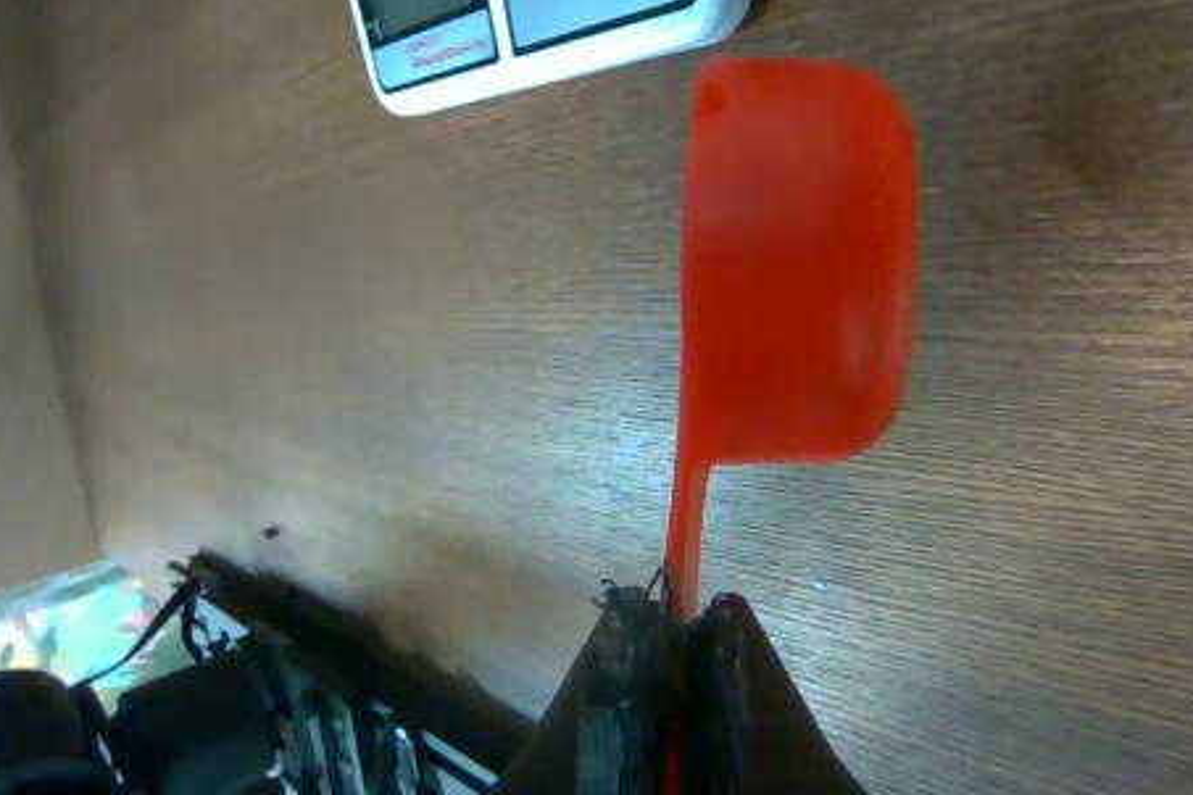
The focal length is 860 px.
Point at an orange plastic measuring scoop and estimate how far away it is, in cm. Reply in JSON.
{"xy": [801, 140], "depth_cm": 10.4}
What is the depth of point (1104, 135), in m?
0.144
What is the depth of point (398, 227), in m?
0.315
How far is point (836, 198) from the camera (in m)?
0.102
